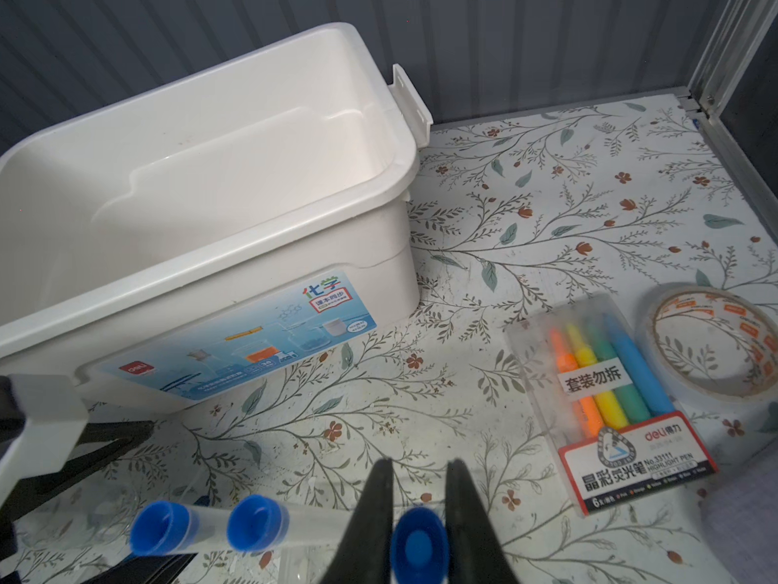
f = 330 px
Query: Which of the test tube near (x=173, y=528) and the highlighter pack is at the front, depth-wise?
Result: The test tube.
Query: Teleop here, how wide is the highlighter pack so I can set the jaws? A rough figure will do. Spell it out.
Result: Nine centimetres.
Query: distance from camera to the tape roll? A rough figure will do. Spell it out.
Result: Twenty-seven centimetres.
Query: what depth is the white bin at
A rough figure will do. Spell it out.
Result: Thirty-nine centimetres.
